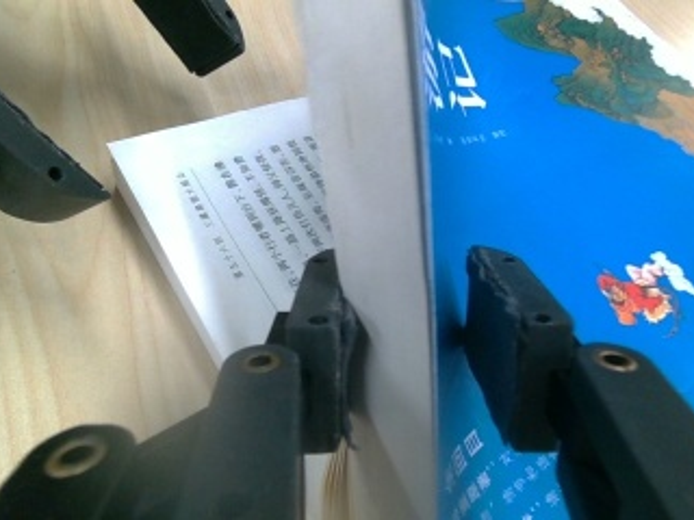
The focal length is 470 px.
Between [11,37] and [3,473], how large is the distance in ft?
0.526

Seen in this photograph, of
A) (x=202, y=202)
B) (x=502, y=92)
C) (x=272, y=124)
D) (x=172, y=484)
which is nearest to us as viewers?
(x=172, y=484)

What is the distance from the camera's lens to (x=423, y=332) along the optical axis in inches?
3.14

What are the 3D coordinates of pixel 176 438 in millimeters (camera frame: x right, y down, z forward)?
(-22, 23, 62)

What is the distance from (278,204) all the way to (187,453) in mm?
107

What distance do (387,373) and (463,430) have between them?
38 millimetres

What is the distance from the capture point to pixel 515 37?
0.801 feet

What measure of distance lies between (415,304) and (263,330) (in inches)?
2.72

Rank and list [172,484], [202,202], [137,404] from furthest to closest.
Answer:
[202,202] > [137,404] > [172,484]

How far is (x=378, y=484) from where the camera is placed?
9.3 centimetres

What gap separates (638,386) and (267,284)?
104 mm

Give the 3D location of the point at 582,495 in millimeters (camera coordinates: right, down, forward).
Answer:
(34, 34, 66)

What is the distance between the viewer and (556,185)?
196 mm

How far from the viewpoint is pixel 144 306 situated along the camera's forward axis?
14.1 cm

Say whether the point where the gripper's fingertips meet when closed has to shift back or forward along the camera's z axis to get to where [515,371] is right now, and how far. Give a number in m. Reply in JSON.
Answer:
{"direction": "back", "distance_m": 0.035}

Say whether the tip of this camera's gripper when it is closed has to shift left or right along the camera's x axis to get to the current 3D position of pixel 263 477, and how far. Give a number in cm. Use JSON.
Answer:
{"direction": "left", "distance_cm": 2.3}

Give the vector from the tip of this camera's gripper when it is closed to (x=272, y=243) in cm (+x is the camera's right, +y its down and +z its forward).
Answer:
(-3.8, -1.2, 3.9)

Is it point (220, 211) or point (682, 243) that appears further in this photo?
point (682, 243)

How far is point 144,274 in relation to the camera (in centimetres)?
14.6

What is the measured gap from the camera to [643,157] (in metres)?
0.214

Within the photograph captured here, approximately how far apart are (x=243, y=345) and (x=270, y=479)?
0.088 meters

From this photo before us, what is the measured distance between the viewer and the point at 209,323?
0.135 metres

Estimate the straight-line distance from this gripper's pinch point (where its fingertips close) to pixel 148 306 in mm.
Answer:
79

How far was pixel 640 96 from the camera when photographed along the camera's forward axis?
0.238 metres

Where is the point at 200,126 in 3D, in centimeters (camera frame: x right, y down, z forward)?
(-5.1, -4.6, 16.6)

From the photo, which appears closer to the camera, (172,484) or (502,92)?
(172,484)

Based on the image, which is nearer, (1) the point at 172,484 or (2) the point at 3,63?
(1) the point at 172,484
